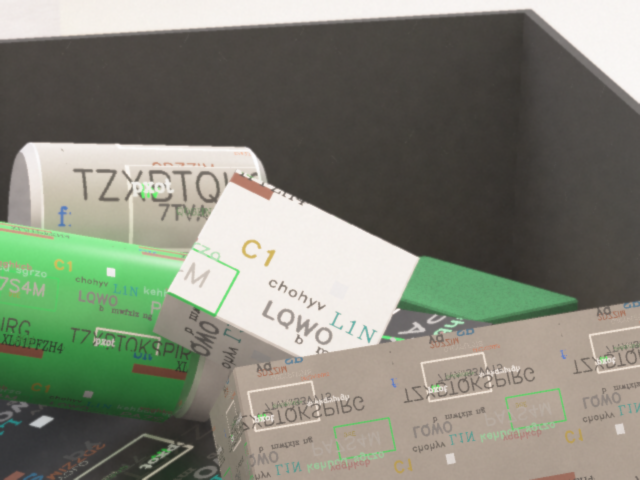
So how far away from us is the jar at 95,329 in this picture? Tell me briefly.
Around 0.95 metres.
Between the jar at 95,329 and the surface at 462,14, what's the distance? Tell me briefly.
The distance is about 0.38 metres.
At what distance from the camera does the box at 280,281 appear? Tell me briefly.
Approximately 0.95 metres.
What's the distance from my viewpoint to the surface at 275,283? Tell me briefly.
Roughly 0.94 metres from the viewpoint.
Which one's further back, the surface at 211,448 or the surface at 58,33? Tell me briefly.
The surface at 58,33 is further.
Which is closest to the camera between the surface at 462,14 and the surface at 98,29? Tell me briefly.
The surface at 462,14 is in front.
